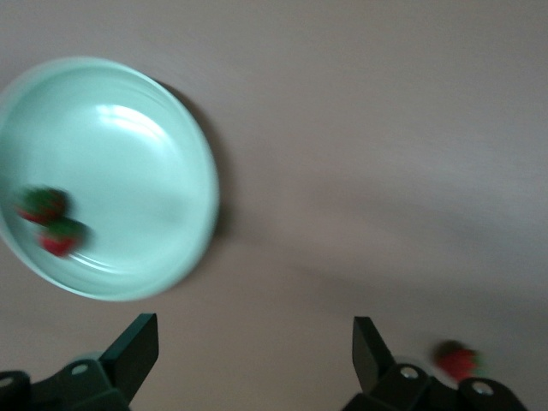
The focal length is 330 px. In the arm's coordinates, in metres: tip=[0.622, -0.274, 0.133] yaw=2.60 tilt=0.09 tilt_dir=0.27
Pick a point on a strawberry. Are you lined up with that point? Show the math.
Strawberry: pixel (62, 235)
Going straight down, the gripper lands at: (275, 254)
Offset right in the picture ≈ -0.183 m
Offset up in the picture ≈ 0.023 m
Picture right, in the arm's axes = (cos(yaw), sin(yaw)) = (cos(2.60), sin(2.60)) = (-0.857, 0.516)
Picture up, in the arm's axes = (-sin(yaw), cos(yaw)) = (-0.516, -0.857)
Move = offset right × picture right + offset up × picture up = -0.183 × (-0.857, 0.516) + 0.023 × (-0.516, -0.857) = (0.145, -0.114) m
Target = tip + move = (0.622, -0.274) + (0.145, -0.114) = (0.767, -0.388) m
Length of the move = √(0.145² + (-0.114)²) = 0.184 m
Lined up (within 0.02 m)? 0.184 ≥ 0.02, so no
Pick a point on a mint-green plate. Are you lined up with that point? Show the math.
Mint-green plate: pixel (94, 130)
Going straight down, the gripper lands at: (275, 254)
Offset right in the picture ≈ -0.155 m
Offset up in the picture ≈ 0.112 m
Picture right, in the arm's axes = (cos(yaw), sin(yaw)) = (cos(2.60), sin(2.60)) = (-0.857, 0.516)
Picture up, in the arm's axes = (-sin(yaw), cos(yaw)) = (-0.516, -0.857)
Move = offset right × picture right + offset up × picture up = -0.155 × (-0.857, 0.516) + 0.112 × (-0.516, -0.857) = (0.075, -0.176) m
Target = tip + move = (0.622, -0.274) + (0.075, -0.176) = (0.697, -0.450) m
Length of the move = √(0.075² + (-0.176)²) = 0.191 m
Lined up (within 0.02 m)? 0.191 ≥ 0.02, so no
